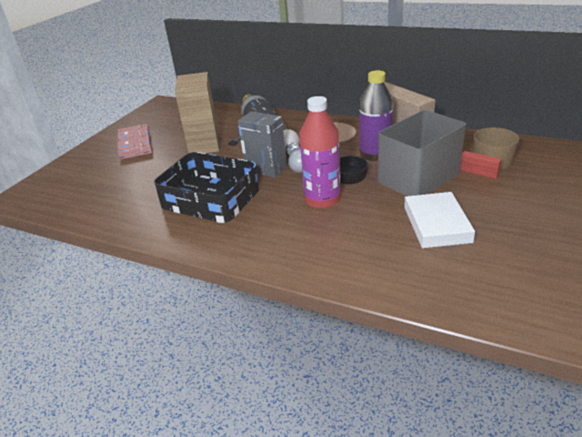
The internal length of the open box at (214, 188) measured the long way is 14.9 cm.
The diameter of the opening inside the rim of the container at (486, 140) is 7.5 cm.
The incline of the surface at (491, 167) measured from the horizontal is 90°.
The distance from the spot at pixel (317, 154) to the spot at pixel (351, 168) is 16.5 cm.
